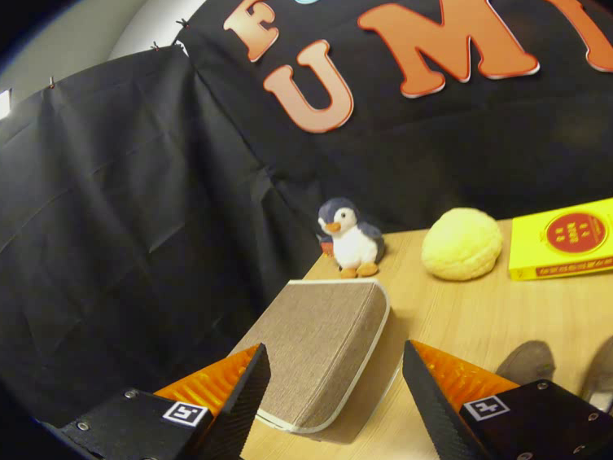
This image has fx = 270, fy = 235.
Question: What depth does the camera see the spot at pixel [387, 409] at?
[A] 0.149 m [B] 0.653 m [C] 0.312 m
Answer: C

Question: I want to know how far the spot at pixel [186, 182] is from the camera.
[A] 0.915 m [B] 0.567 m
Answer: A

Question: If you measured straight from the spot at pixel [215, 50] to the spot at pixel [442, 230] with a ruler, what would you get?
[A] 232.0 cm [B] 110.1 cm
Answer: B

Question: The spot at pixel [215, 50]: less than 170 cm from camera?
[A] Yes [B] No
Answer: A

